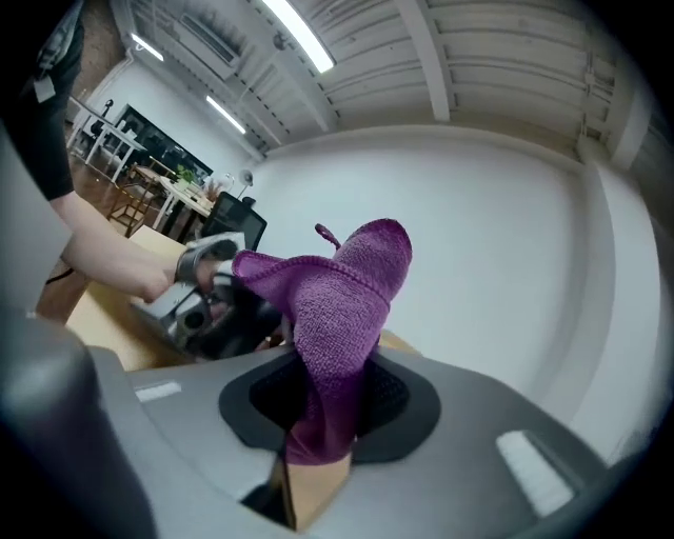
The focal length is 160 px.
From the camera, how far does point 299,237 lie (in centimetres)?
153.4

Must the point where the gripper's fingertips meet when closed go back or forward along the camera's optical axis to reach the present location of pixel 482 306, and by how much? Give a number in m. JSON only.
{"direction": "forward", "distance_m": 0.499}

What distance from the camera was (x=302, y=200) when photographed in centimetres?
177.1

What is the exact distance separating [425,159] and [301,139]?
260.4 cm

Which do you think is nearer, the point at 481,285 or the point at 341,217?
the point at 481,285

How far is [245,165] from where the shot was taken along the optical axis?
385.1 centimetres

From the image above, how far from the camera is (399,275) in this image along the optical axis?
8.9 cm

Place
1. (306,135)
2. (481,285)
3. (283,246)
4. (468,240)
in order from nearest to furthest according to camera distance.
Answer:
(481,285), (468,240), (283,246), (306,135)

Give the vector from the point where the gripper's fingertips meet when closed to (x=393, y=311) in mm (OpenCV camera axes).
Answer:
(325, 198, 739)

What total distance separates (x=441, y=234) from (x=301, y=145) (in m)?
2.94

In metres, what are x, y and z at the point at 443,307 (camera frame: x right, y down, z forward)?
(0.549, 0.214, 0.713)

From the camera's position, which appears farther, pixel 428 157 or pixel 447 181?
pixel 428 157

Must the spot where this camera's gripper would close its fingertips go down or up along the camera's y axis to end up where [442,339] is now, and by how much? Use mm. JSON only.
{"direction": "down", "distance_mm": 307}

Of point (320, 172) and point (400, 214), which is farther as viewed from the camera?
point (320, 172)

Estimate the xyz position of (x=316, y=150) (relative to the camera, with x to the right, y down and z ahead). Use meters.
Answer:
(-0.315, -1.849, 2.210)

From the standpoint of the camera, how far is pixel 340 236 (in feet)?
4.12

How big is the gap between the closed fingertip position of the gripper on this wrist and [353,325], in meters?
0.04

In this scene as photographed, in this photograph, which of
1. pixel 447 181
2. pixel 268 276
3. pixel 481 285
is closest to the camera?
pixel 268 276

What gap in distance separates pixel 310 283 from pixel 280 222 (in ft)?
6.43

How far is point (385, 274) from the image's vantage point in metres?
0.09

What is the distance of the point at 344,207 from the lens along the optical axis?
1.36 metres

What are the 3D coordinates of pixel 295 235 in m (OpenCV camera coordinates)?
(-0.415, -0.313, 1.580)

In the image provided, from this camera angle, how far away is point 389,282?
0.09 metres

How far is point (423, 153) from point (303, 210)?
1.30 meters

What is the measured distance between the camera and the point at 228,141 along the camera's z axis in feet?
10.50

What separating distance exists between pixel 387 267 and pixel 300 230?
1571 millimetres

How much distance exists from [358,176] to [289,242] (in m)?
0.96
